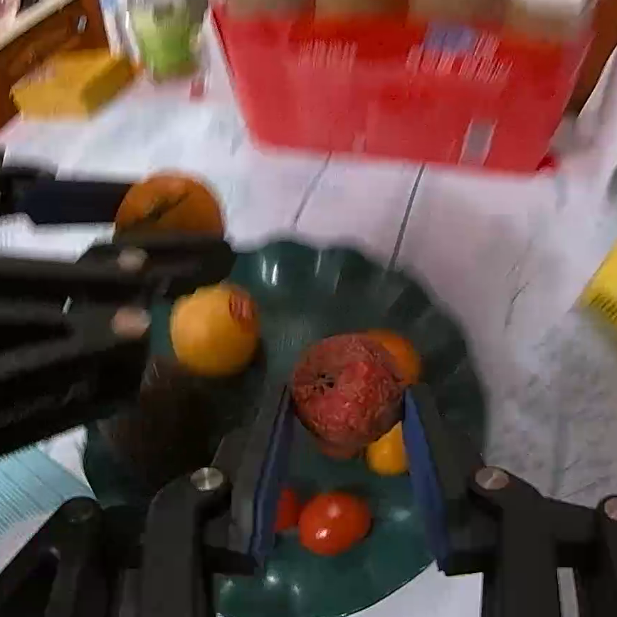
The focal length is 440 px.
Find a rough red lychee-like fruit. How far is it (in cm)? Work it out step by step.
Location: (345, 391)
Opposite edges: (292, 395), (402, 395)
Apparent span = 402 - 292 = 110 px
Physical span: about 3.0 cm
Depth = focal length * physical span / apparent span = 440 * 3.0 / 110 = 12.0 cm
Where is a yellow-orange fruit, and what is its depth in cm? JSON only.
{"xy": [213, 329], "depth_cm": 23.5}
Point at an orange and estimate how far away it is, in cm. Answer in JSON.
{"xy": [167, 206], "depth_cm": 13.8}
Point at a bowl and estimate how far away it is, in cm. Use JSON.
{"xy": [345, 277], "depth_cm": 28.9}
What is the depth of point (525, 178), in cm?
36.5
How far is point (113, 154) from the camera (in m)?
0.418
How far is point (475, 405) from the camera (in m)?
0.226
